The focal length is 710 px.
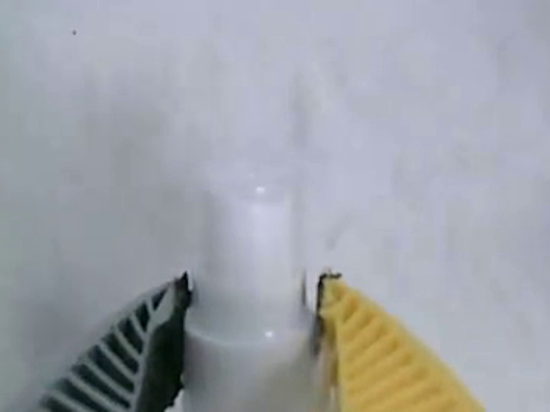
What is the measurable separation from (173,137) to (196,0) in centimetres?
3.8

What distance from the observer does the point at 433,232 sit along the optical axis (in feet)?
0.563

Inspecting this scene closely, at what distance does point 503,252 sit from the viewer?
0.169 m

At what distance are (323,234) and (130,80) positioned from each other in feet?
0.213

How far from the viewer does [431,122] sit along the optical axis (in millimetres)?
176

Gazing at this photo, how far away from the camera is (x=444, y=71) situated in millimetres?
178

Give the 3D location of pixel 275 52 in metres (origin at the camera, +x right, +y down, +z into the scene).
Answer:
(0.000, -0.040, 0.183)

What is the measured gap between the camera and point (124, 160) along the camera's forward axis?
18.2 centimetres

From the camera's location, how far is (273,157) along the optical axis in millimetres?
178

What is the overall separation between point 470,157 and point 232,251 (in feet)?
0.267

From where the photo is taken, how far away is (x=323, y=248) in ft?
0.569

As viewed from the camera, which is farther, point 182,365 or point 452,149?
point 452,149

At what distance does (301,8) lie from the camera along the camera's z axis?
184 mm

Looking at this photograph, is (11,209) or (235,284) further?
(11,209)

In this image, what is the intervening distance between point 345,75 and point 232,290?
0.082 metres

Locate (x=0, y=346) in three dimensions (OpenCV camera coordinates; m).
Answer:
(-0.069, 0.035, 0.177)

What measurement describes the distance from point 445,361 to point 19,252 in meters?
0.109

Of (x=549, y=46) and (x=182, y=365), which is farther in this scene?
(x=549, y=46)

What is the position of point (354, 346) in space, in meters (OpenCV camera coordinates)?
(0.013, 0.022, 0.114)

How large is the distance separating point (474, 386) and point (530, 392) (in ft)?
0.041

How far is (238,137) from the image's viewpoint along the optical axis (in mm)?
180
